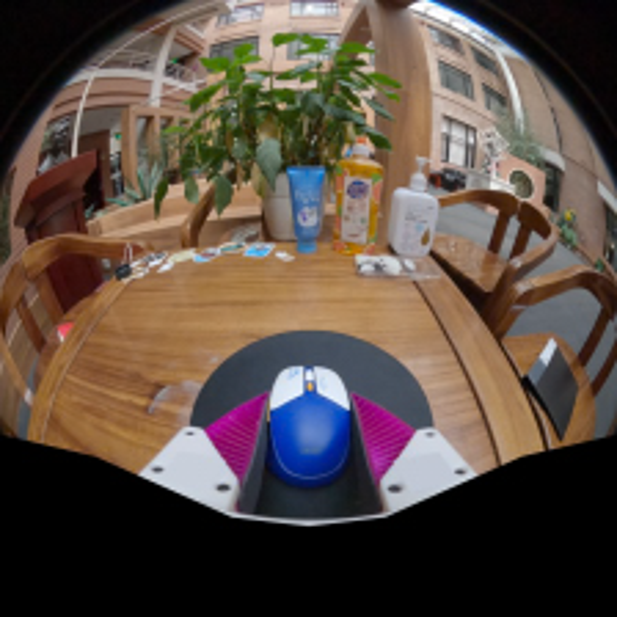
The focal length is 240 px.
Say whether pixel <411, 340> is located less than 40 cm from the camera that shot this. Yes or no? yes
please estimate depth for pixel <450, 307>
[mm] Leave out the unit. 312
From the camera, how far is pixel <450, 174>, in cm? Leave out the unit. 447.4
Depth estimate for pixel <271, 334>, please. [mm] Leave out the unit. 272
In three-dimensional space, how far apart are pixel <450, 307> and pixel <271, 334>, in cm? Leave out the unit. 25.6
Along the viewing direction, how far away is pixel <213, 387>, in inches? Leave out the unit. 8.3
